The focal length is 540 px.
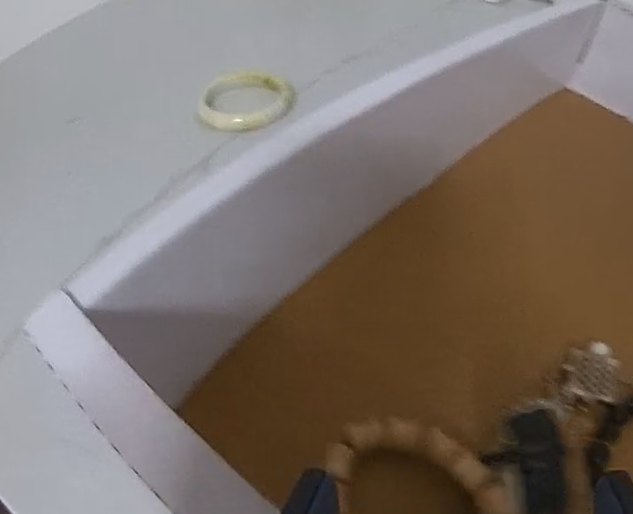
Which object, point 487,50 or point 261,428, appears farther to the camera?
point 487,50

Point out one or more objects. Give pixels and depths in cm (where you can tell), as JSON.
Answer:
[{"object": "black watch", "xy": [538, 482], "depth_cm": 16.7}, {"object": "white box", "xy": [177, 261], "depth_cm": 20.9}, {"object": "pale bangle", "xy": [247, 101]}]

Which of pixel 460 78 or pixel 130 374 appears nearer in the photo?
pixel 130 374

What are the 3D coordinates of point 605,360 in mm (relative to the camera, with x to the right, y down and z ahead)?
(147, 51, 248)

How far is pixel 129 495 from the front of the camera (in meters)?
0.229

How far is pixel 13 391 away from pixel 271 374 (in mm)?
154

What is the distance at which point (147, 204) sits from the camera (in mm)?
361

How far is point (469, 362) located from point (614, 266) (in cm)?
12.7

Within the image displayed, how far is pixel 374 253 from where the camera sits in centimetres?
31.2

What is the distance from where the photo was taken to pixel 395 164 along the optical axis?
30.4 centimetres

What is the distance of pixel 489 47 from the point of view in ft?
1.001

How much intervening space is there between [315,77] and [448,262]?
9.49 inches

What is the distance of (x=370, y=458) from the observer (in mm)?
230

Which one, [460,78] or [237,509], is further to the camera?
[460,78]

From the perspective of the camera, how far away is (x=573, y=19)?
0.373 metres

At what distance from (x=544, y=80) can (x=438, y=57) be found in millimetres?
170

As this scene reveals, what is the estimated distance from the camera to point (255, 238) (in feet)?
0.798

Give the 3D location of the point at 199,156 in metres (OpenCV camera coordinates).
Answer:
(-0.088, -0.074, 0.392)
